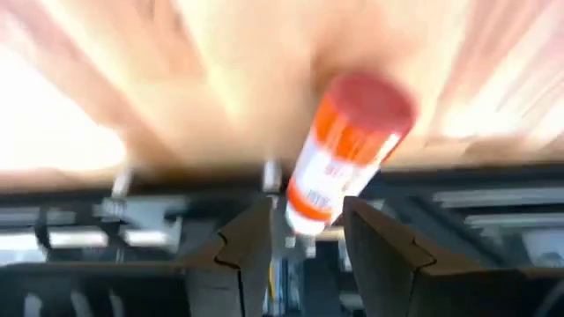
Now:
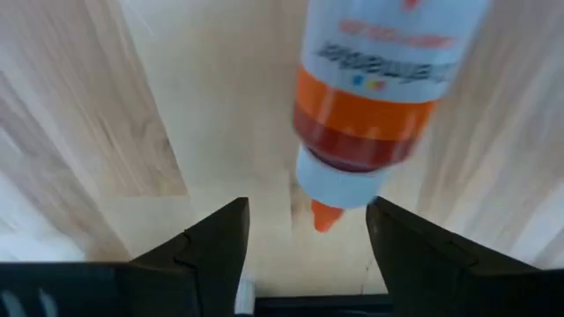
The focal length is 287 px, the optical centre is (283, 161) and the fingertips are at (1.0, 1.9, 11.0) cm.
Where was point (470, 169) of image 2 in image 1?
[517, 31]
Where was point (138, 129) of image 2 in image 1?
[146, 7]
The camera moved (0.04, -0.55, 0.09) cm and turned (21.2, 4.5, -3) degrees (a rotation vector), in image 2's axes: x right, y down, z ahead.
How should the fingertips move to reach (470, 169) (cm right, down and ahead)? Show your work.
Same point in image 1: (517, 31)
Lens distortion: small, but the point shifts too little to triangulate reliably
Depth by eye ~ 11.7 cm
Right of the camera = (x - centre x) * depth / focal length = (470 - 283) * 11.7 / 287 = 7.6 cm
Down from the camera = (y - centre y) * depth / focal length = (169 - 161) * 11.7 / 287 = 0.3 cm
Offset = (right, down, depth) - fingertips = (7.6, 0.3, 11.7) - (1.0, 1.9, 11.0) = (6.6, -1.6, 0.7) cm
Would the fingertips close on that exact spot? no
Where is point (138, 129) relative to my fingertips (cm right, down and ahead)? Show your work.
Same point in image 1: (146, 7)
Lens distortion: small, but the point shifts too little to triangulate reliably
Depth by eye ~ 10.3 cm
Right of the camera = (x - centre x) * depth / focal length = (138 - 283) * 10.3 / 287 = -5.2 cm
Down from the camera = (y - centre y) * depth / focal length = (129 - 161) * 10.3 / 287 = -1.1 cm
Offset = (right, down, depth) - fingertips = (-5.2, -1.1, 10.3) - (1.0, 1.9, 11.0) = (-6.2, -3.0, -0.7) cm
Would the fingertips close on that exact spot? no
